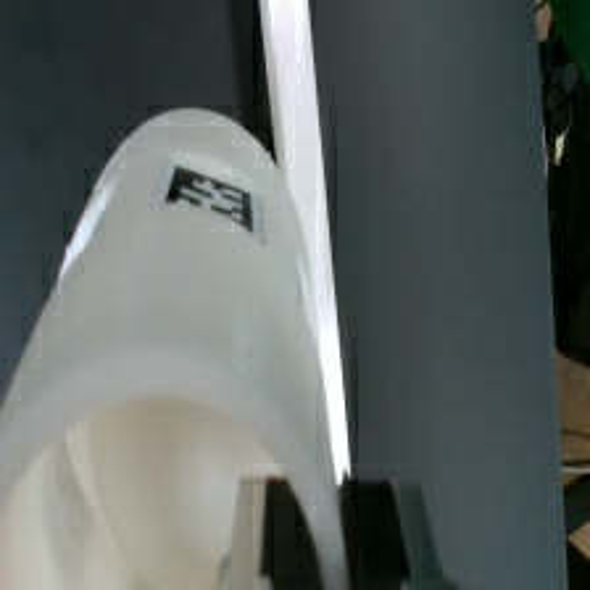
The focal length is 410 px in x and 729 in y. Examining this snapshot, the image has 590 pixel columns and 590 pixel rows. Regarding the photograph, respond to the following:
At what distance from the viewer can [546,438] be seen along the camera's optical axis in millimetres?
291

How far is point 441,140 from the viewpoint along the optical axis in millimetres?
263

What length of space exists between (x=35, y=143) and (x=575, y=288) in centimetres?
130.7

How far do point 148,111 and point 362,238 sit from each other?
5.09 inches

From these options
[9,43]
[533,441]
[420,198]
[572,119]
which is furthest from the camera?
[572,119]

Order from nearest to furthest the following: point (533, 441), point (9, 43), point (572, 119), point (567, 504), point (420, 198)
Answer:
point (9, 43), point (420, 198), point (533, 441), point (572, 119), point (567, 504)

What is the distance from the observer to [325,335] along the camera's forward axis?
223 millimetres

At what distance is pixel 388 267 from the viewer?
26.0 cm

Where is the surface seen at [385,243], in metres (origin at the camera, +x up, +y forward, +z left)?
(0.016, 0.259, -0.054)

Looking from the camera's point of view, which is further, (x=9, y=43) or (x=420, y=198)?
(x=420, y=198)

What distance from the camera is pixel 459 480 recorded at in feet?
0.92

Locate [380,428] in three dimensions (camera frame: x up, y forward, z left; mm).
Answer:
(-49, 265, -52)

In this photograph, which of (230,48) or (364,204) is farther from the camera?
(364,204)

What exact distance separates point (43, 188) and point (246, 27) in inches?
4.65

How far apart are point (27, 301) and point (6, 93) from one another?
61 millimetres

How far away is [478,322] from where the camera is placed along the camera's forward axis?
0.28 meters

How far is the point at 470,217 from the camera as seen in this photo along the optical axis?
0.27 m

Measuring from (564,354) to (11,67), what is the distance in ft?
4.47

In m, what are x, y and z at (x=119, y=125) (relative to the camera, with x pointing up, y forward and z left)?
(0.050, 0.224, 0.096)

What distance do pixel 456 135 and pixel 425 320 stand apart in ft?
0.23

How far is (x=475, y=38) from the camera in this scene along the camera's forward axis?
0.863 ft

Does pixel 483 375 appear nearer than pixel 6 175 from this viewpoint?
No

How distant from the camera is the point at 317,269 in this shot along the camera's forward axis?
21.9cm
